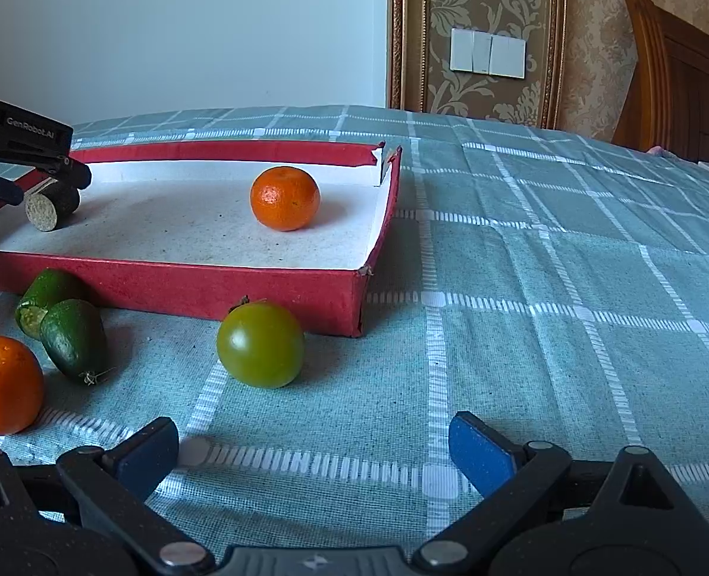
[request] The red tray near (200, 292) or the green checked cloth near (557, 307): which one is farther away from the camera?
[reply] The green checked cloth.
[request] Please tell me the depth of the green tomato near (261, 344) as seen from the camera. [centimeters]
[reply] Around 16.3 cm.
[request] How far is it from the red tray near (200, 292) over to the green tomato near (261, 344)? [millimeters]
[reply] Around 53 mm.
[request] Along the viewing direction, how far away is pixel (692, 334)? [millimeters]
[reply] Around 217 mm.
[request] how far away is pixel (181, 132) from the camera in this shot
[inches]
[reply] Around 20.1 in.
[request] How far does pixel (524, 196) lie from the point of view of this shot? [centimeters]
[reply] Around 37.1 cm.
